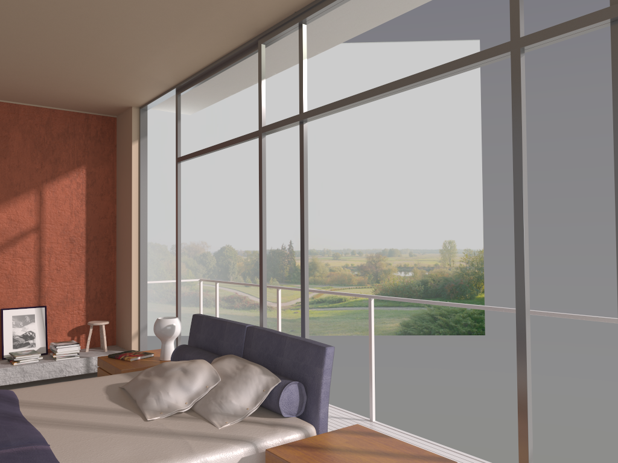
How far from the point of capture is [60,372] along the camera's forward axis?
5.77 meters

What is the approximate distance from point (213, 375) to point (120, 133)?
177 inches

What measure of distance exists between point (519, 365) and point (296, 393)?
3.76 ft

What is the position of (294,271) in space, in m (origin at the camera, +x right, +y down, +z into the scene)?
(-0.64, 1.73, 23.13)

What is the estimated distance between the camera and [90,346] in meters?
6.51

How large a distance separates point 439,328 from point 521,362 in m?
21.2

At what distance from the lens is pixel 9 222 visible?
603 cm

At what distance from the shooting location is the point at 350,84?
76.3 ft

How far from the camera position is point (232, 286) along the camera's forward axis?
2322 centimetres

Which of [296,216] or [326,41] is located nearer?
[326,41]

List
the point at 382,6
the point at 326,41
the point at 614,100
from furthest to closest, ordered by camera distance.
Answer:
the point at 326,41 > the point at 382,6 > the point at 614,100

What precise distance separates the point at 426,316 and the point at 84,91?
19323mm

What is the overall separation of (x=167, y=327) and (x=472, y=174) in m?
20.6

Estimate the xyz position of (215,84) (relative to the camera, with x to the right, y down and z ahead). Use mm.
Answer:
(-958, -1515, 5496)

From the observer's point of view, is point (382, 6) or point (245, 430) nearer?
point (245, 430)

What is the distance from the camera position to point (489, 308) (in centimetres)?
343

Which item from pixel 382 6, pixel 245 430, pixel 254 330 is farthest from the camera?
pixel 382 6

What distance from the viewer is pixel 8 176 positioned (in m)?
6.03

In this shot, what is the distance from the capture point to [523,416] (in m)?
2.40

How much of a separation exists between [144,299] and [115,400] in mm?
3226

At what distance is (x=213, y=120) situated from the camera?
23.5 meters

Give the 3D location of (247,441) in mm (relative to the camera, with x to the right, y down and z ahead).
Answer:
(-290, 987, 2511)

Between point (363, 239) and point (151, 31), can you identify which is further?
point (363, 239)
